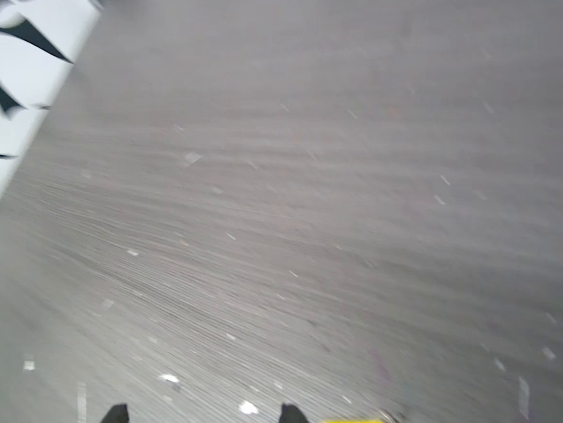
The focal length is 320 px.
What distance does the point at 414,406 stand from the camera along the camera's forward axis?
0.203m

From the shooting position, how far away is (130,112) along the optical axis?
1.443 feet

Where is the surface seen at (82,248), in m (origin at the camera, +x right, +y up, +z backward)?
(-0.248, -0.042, -0.357)

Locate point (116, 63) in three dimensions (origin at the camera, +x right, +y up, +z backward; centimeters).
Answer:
(-28.4, 23.8, -51.9)

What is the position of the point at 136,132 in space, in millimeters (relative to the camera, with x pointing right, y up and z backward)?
(-200, 102, -415)

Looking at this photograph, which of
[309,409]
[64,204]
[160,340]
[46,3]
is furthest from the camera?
[46,3]

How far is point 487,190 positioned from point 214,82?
294 millimetres

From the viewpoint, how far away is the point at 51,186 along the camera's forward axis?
440mm

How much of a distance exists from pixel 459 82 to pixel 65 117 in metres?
0.565

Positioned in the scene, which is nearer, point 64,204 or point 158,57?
point 64,204

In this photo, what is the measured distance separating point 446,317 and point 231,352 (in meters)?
0.145

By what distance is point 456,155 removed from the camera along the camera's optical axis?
26.3cm

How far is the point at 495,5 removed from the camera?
308 mm

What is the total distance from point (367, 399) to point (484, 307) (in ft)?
0.276

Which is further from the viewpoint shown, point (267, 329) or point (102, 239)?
point (102, 239)

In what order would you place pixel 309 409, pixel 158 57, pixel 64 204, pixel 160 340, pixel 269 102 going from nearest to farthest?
pixel 309 409 < pixel 160 340 < pixel 269 102 < pixel 64 204 < pixel 158 57

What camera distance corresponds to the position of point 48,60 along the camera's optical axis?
2.003ft

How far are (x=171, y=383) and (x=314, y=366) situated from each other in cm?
12.0

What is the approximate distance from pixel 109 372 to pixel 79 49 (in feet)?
2.041

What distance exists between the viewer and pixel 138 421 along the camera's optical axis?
0.796ft

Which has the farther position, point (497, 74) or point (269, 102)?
point (269, 102)

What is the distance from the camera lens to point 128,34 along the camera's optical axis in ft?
1.790

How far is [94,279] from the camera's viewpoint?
0.328 m
